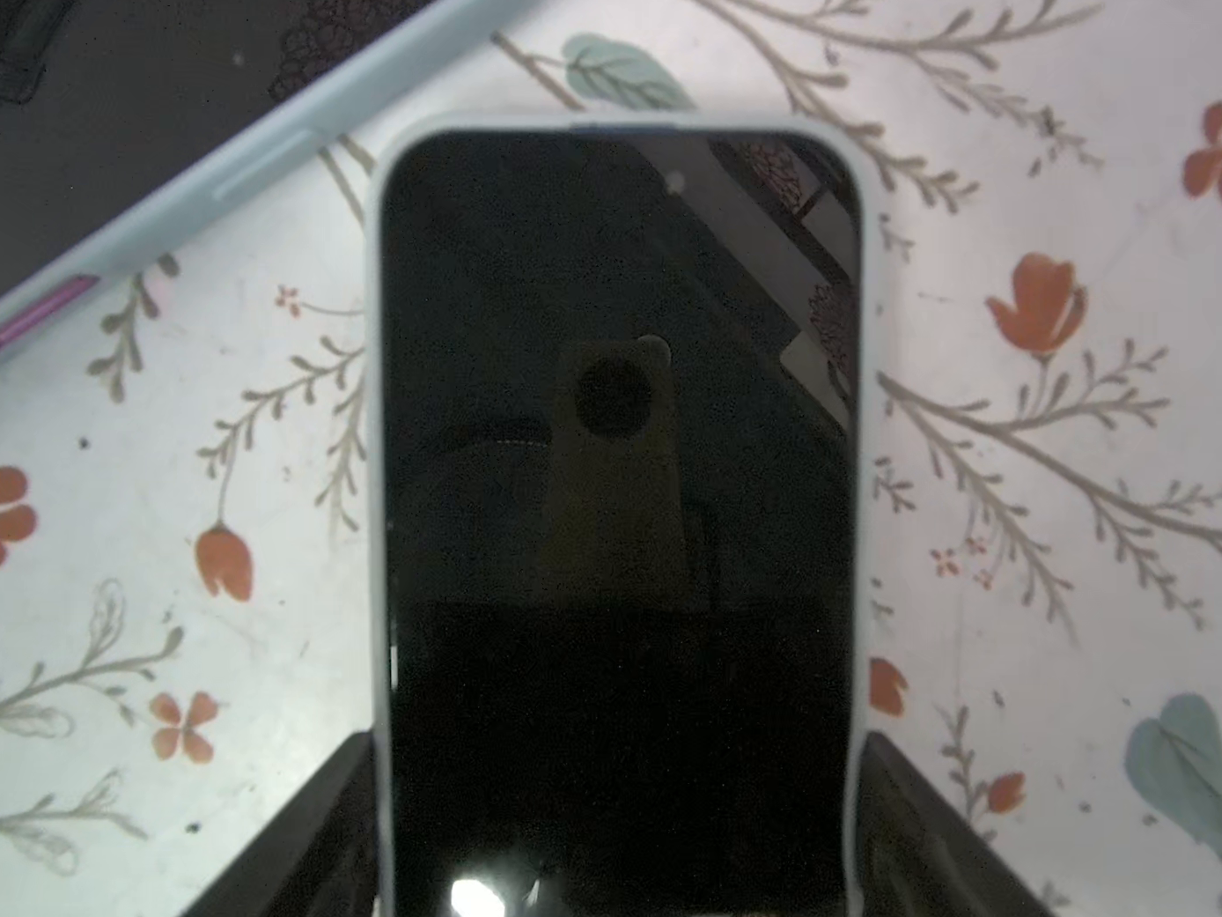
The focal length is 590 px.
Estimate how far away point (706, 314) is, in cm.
9.3
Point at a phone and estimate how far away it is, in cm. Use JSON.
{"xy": [615, 289], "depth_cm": 9.2}
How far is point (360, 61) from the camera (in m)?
0.084
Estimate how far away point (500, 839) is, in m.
0.096
